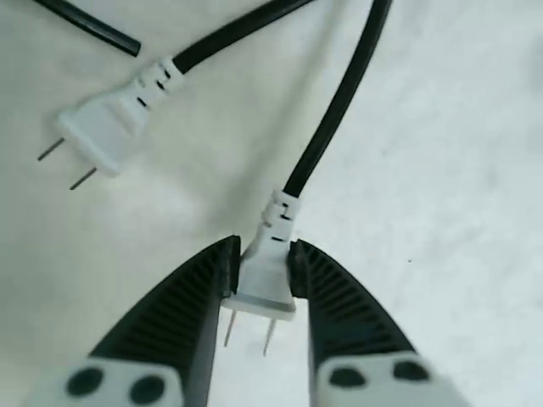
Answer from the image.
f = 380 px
**Question:** At what distance from the camera does the spot at pixel (496,114) appear? Reply in plain English.
**Answer:** Its depth is about 0.121 metres.

**Question:** At what distance from the camera does the spot at pixel (101,329) appear? Reply in plain English.
**Answer:** Its depth is about 0.163 metres.

**Question:** At what distance from the camera does the spot at pixel (326,84) appear? Reply in plain English.
**Answer:** Its depth is about 0.118 metres.

**Question:** At what distance from the camera does the spot at pixel (512,55) appear? Reply in plain English.
**Answer:** Its depth is about 0.114 metres.

